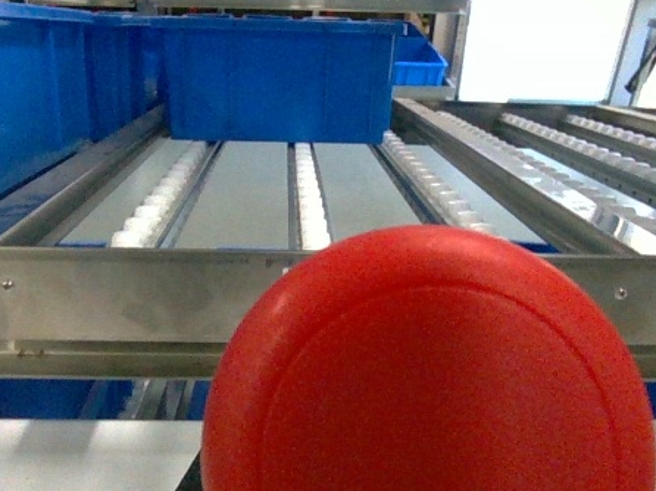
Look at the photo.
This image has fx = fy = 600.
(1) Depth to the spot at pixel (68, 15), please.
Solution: Maybe 63.6 centimetres.
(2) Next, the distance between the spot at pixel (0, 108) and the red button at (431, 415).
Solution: My estimate is 57.4 centimetres.
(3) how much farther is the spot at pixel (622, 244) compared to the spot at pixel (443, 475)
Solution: Approximately 37.9 centimetres.
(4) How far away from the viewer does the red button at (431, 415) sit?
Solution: Close to 6.5 centimetres.
